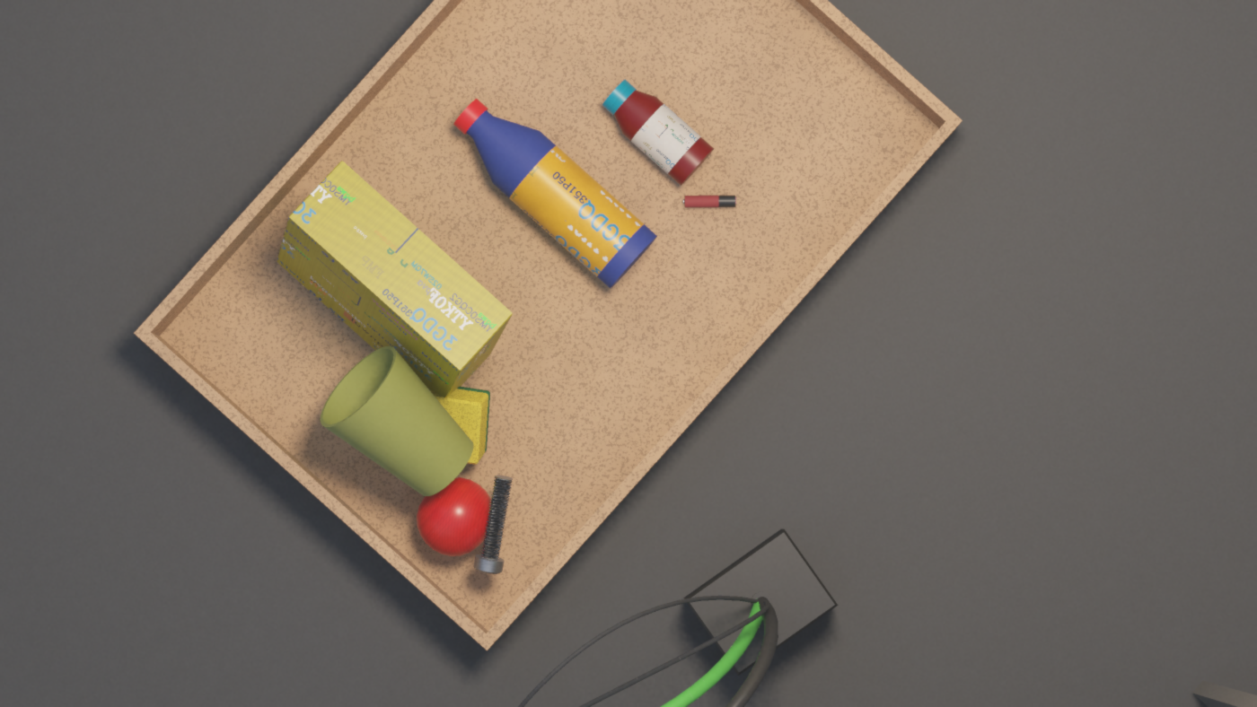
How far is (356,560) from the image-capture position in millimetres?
3799

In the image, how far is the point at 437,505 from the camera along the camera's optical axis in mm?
3735

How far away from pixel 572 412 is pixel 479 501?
0.404ft

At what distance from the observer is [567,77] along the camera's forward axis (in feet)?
12.505

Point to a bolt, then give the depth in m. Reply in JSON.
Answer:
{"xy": [495, 528], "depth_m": 3.737}

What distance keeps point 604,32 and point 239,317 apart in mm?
398

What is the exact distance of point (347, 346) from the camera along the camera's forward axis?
3.803 m

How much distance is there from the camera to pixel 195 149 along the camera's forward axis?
381.3 cm

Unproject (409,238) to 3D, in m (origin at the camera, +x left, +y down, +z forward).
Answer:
(0.179, -0.095, 3.634)

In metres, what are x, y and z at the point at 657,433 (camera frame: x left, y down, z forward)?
(-0.025, 0.069, 3.800)

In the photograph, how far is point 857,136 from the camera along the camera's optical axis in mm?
3809

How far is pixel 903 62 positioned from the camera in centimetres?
381.4

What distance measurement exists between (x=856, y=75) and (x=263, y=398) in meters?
0.580

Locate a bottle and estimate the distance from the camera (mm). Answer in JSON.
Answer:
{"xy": [558, 194], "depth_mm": 3747}

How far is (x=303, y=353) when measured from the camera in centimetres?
380.3

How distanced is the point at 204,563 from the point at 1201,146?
0.929 metres
